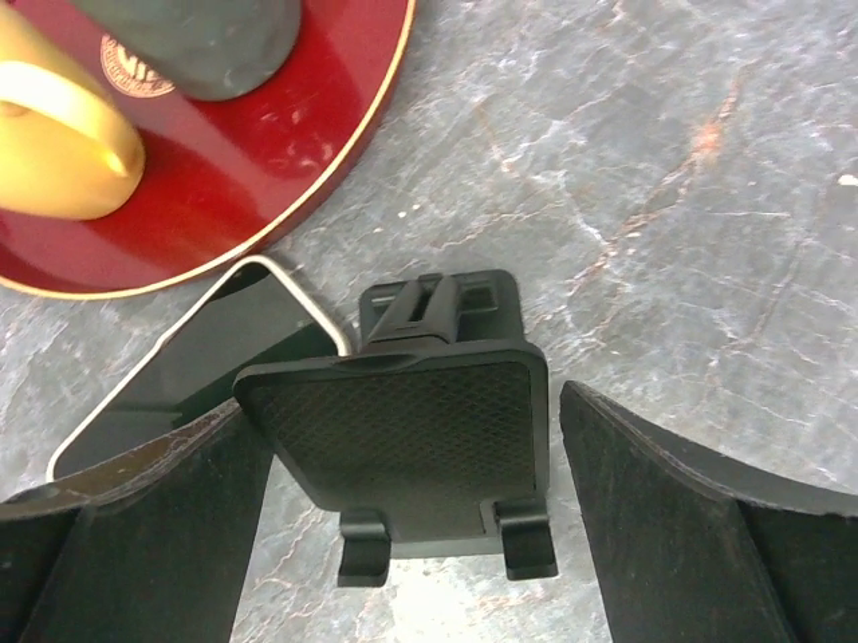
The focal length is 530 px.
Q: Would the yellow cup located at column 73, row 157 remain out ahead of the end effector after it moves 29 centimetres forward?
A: No
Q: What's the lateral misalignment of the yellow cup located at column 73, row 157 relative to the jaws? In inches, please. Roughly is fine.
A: Looks like 6 inches left.
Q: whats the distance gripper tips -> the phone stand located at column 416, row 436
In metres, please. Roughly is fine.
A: 0.03 metres from the fingertips.
